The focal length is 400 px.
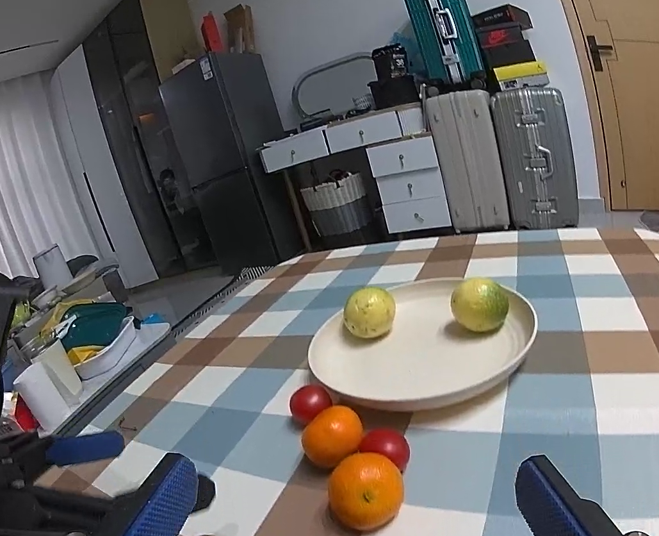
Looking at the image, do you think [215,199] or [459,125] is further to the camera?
[215,199]

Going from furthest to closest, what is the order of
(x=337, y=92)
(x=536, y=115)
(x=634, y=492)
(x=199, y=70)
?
(x=337, y=92), (x=199, y=70), (x=536, y=115), (x=634, y=492)

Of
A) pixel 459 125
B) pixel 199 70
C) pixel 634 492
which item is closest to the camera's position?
pixel 634 492

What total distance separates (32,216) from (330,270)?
3.48 metres

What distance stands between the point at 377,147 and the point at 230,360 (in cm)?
170.8

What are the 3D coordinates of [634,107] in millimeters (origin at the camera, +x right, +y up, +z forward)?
(1660, 1037, 1606)

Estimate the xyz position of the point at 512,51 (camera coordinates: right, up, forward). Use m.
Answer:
(0.838, 1.108, 1.565)

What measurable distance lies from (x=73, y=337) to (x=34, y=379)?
0.21 metres

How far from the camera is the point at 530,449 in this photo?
0.646 feet

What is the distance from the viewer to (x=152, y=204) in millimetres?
2875

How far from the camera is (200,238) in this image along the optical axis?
9.312 ft

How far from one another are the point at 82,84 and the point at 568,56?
3528mm

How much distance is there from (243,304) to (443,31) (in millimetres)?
1680

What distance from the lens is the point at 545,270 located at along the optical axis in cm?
42.4

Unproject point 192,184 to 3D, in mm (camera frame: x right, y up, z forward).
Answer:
(-910, 584, 2500)

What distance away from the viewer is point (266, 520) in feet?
0.67

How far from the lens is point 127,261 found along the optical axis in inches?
127.86

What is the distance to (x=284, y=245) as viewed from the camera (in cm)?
247.1

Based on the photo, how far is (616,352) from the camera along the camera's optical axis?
249 mm

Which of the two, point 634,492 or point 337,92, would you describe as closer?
point 634,492

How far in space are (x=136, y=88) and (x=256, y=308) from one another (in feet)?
9.04

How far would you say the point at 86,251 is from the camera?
3.26 metres
